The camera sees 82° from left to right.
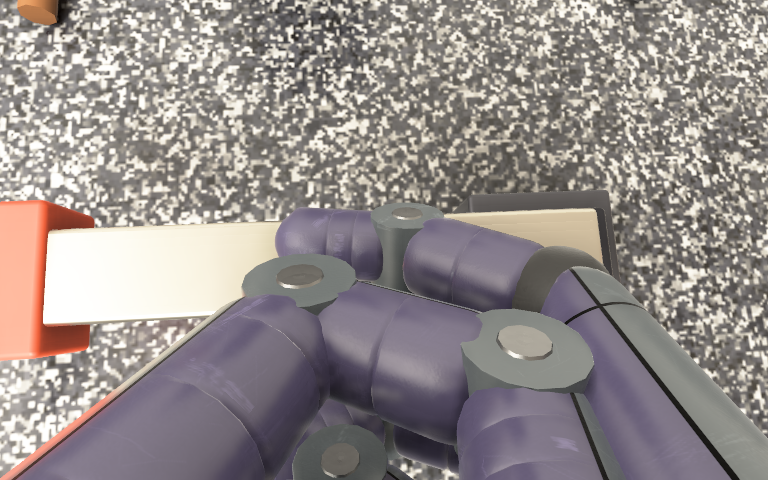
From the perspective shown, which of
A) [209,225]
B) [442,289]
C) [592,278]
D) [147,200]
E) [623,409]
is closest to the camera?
[623,409]

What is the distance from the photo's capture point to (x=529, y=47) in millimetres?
248

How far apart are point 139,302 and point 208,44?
0.543 ft

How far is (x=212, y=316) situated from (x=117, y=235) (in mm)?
76

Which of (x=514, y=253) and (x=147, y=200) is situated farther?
(x=147, y=200)

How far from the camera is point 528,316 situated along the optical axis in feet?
0.237

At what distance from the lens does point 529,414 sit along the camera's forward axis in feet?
0.178

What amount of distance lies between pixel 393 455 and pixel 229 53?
21.3cm

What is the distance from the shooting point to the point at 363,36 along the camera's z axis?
0.243 metres

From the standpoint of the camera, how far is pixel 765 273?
0.236m

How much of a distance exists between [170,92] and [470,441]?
0.775 ft

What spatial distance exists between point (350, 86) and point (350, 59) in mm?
16

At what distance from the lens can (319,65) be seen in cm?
23.9

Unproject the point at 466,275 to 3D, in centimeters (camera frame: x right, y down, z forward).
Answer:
(1.8, 0.8, 9.7)

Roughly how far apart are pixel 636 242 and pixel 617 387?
0.206 meters

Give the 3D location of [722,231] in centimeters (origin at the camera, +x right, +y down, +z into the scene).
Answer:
(18.1, -0.5, 23.8)

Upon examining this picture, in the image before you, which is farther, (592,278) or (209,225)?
(209,225)

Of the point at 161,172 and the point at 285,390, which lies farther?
the point at 161,172

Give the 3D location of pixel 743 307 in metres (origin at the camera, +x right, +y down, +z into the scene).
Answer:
(0.188, 0.035, 0.232)

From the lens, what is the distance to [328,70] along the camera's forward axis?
0.782 ft

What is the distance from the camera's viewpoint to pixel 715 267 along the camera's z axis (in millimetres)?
235

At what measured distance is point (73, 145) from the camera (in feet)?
0.735

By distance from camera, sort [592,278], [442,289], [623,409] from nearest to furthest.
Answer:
[623,409], [592,278], [442,289]
